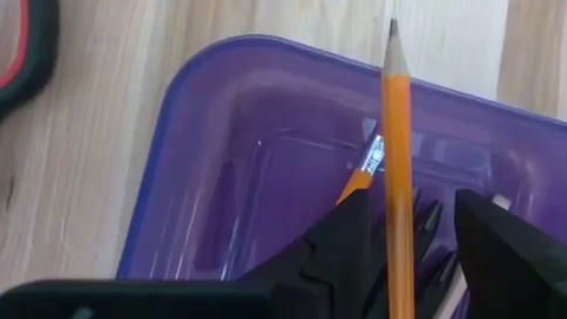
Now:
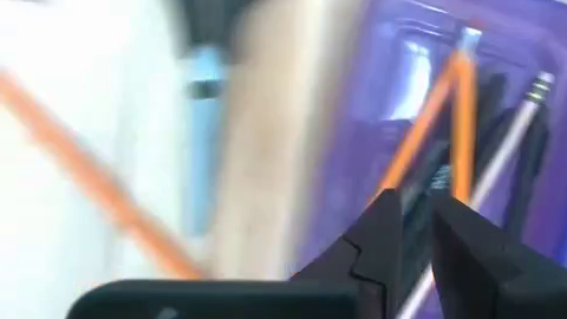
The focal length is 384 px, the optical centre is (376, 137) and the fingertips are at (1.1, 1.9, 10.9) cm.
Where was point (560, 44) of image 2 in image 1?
[521, 161]
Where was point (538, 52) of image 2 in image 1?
[489, 170]
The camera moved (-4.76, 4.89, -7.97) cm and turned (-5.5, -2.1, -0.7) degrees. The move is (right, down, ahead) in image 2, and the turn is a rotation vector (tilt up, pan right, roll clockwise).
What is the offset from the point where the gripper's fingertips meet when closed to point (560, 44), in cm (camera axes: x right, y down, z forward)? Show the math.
Match in image 1: (521, 161)
Lens distortion: small
Without the rotation = (521, 161) rotated by (5.5, 2.1, 0.7) degrees = (537, 126)
Disparity in y = 126 - 44 = 82 px
Pixels from centre = 126 - 137 = -11 px
Depth = (focal length * move down - pixels from centre * move ahead) / disparity = (384 * 4.89 - (-11) * (-7.97)) / 82 = (1877.76 - 87.67) / 82 = 1790.09 / 82 = 21.8 cm
Right of the camera = (x - centre x) * depth / focal length = (560 - 376) * 21.8 / 384 = 10.4 cm
Down from the camera = (y - centre y) * depth / focal length = (44 - 137) * 21.8 / 384 = -5.3 cm
Offset = (right, down, depth) - fingertips = (10.4, -5.3, 21.8) - (1.1, 1.9, 10.9) = (9.3, -7.2, 10.9) cm
Would closing now pinch that exact spot? no
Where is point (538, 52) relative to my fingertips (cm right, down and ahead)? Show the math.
Match in image 1: (489, 170)
Lens distortion: small
Without the rotation = (489, 170) rotated by (5.5, 2.1, 0.7) degrees = (504, 135)
Disparity in y = 135 - 52 = 83 px
Pixels from centre = 135 - 137 = -2 px
Depth = (focal length * move down - pixels from centre * move ahead) / disparity = (384 * 4.89 - (-2) * (-7.97)) / 83 = (1877.76 - 15.94) / 83 = 1861.82 / 83 = 22.4 cm
Right of the camera = (x - centre x) * depth / focal length = (538 - 376) * 22.4 / 384 = 9.4 cm
Down from the camera = (y - centre y) * depth / focal length = (52 - 137) * 22.4 / 384 = -5.0 cm
Offset = (right, down, depth) - fingertips = (9.4, -5.0, 22.4) - (1.1, 1.9, 10.9) = (8.3, -6.9, 11.5) cm
Would closing now pinch that exact spot? no
